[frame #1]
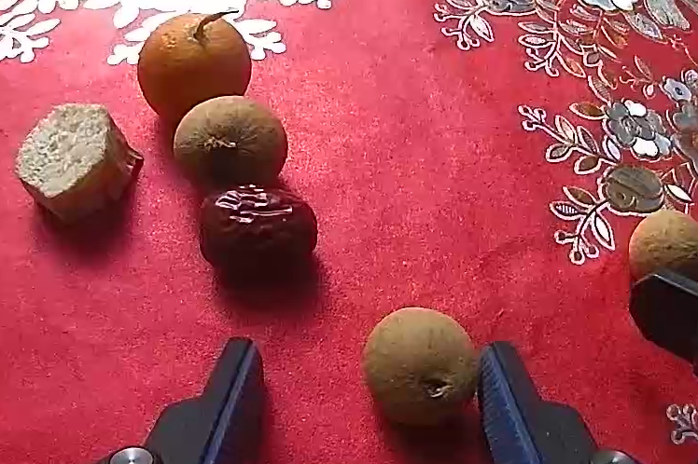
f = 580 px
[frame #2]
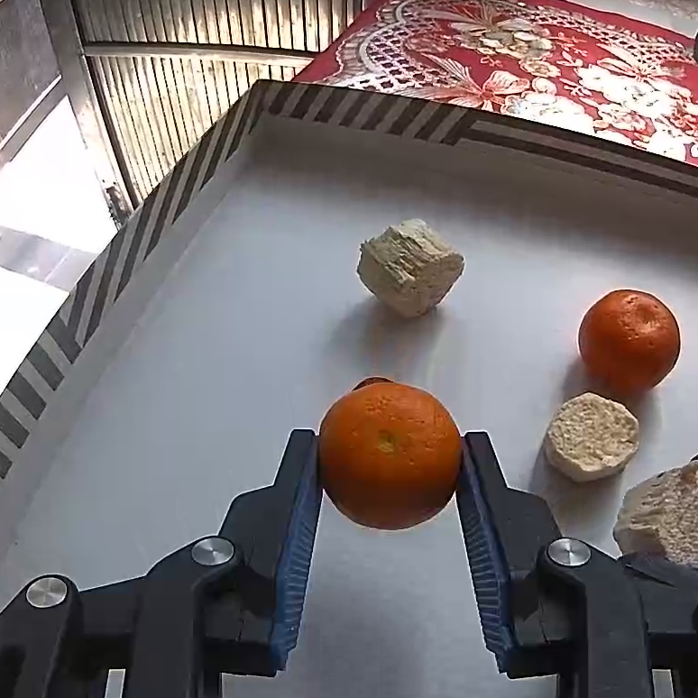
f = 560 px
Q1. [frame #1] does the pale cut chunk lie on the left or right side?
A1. left

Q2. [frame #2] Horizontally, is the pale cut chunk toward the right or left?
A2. right

